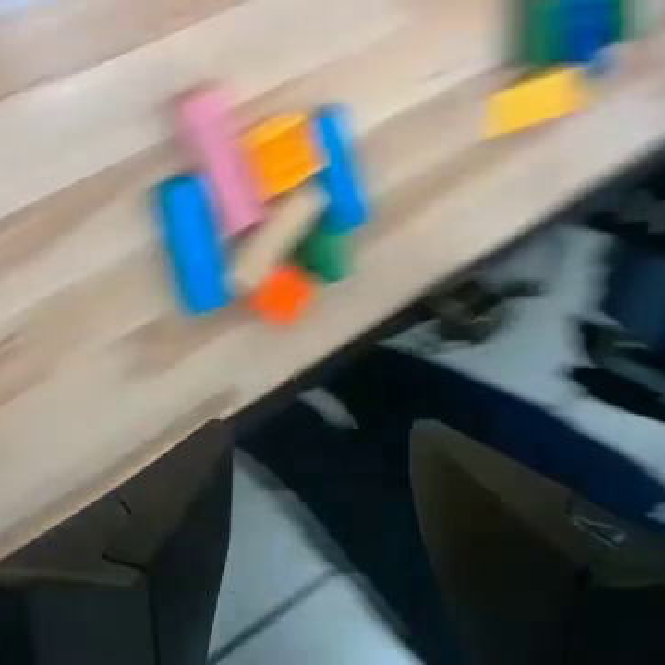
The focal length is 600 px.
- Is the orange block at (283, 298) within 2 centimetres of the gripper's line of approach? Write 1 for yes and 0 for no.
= 0
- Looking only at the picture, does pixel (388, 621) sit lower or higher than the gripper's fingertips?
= lower
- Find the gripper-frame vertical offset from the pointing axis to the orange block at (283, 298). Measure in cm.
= 4.5 down
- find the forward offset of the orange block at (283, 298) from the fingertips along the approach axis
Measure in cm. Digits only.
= 25.1
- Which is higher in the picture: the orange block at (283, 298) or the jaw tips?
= the orange block at (283, 298)
